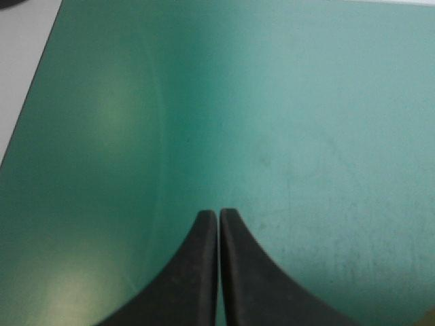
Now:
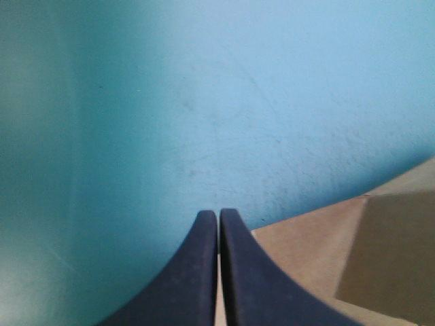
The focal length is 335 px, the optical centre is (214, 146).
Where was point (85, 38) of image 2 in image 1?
[180, 97]
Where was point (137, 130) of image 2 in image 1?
[216, 181]
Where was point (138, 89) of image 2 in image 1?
[220, 144]
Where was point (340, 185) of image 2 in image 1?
[421, 258]
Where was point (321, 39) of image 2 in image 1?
[407, 102]
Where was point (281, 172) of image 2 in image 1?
[355, 236]
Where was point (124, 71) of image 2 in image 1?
[210, 127]
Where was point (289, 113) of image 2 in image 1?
[367, 175]
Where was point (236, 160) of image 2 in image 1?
[307, 219]
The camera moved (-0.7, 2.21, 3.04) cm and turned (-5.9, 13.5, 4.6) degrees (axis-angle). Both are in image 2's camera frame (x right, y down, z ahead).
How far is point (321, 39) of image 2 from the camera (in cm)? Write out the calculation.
Same point in image 1: (407, 102)
Lens distortion: small
Without the rotation = (407, 102) rotated by (5.9, -13.5, -4.6) degrees = (311, 61)
Shift in y = 61 − 39 = 22 px
Pixels from centre = 61 − 146 = -85 px
Depth = (focal length × move down − pixels from centre × move ahead) ÷ shift = (335 × 2.21 − (-85) × 3.04) ÷ 22 = (740.35 − (-258.4)) ÷ 22 = 998.75 ÷ 22 = 45.4 cm
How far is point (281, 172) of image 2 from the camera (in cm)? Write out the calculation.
Same point in image 1: (355, 236)
Lens distortion: small
Without the rotation = (355, 236) rotated by (5.9, -13.5, -4.6) degrees = (272, 188)
Shift in y = 188 − 172 = 16 px
Pixels from centre = 188 − 146 = 42 px
Depth = (focal length × move down − pixels from centre × move ahead) ÷ shift = (335 × 2.21 − 42 × 3.04) ÷ 16 = (740.35 − 127.68) ÷ 16 = 612.67 ÷ 16 = 38.3 cm
